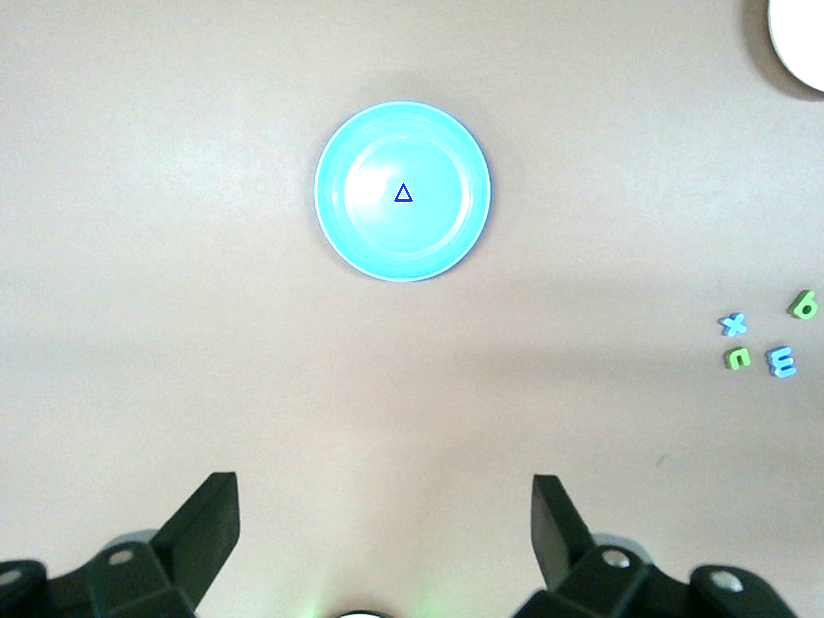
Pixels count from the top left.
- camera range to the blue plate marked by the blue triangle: 0.584 m
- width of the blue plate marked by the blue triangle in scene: 0.201 m
